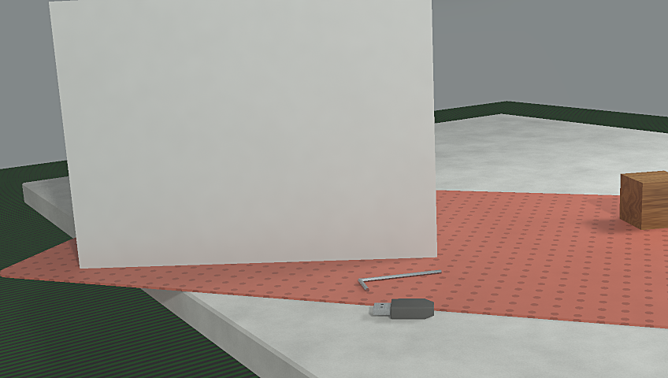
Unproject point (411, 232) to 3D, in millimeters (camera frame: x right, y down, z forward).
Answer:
(64, 36, 691)

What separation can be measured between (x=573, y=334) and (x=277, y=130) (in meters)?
0.28

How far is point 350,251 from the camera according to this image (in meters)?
0.70

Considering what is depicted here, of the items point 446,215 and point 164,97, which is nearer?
point 164,97

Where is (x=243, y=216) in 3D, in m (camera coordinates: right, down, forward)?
(-0.074, 0.023, 0.694)

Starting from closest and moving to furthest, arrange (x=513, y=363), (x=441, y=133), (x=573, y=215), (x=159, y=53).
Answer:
(x=513, y=363), (x=159, y=53), (x=573, y=215), (x=441, y=133)

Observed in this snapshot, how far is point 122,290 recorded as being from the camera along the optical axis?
2667 mm

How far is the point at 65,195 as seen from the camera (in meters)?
1.01

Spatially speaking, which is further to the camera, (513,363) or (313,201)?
(313,201)

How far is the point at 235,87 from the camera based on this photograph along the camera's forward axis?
2.203ft

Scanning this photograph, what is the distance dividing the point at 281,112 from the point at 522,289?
23.2 centimetres

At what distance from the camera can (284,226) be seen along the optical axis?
27.34 inches

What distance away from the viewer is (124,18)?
66.4 centimetres

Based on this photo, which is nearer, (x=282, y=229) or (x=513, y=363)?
(x=513, y=363)

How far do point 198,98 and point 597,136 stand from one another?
759 millimetres

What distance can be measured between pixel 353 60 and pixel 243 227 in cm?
16.5

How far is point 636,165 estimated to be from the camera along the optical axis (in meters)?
1.03

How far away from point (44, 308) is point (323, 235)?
2065mm

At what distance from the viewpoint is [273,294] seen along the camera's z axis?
62.2 cm

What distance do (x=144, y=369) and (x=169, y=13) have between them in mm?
1559

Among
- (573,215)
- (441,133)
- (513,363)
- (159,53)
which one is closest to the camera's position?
(513,363)

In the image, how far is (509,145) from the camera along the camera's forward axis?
1.21 metres

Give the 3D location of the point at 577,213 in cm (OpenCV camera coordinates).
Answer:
(23.4, 2.4, 80.9)
